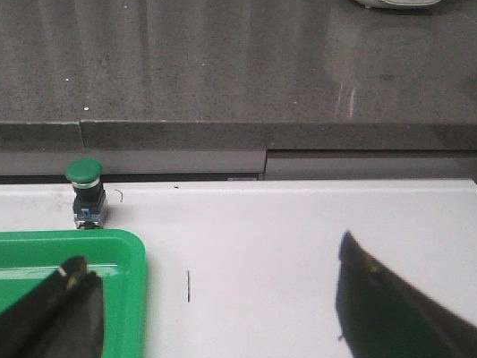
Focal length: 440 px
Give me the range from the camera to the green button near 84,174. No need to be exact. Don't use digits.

Forty-seven centimetres.

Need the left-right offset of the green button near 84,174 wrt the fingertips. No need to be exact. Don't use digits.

Left by fourteen centimetres.

